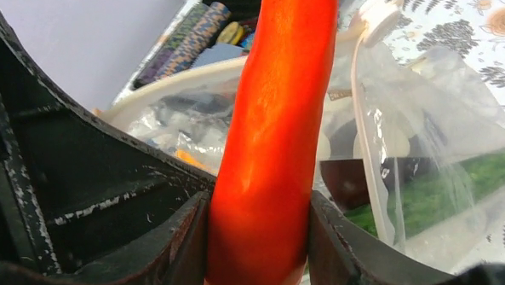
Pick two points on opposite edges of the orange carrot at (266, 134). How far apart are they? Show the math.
Real size: about 2.9 cm
Endpoints: (229, 129), (317, 142)
Apparent size = sqrt((317 - 229)^2 + (142 - 129)^2) = 89 px
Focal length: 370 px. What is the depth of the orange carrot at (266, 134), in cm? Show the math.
Distance = focal length * real size / apparent size = 370 * 2.9 / 89 = 12.1 cm
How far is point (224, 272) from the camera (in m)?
0.124
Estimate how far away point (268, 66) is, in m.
0.109
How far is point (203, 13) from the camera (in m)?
0.619
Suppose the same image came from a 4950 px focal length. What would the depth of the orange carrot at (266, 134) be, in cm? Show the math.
Distance = focal length * real size / apparent size = 4950 * 2.9 / 89 = 161.3 cm
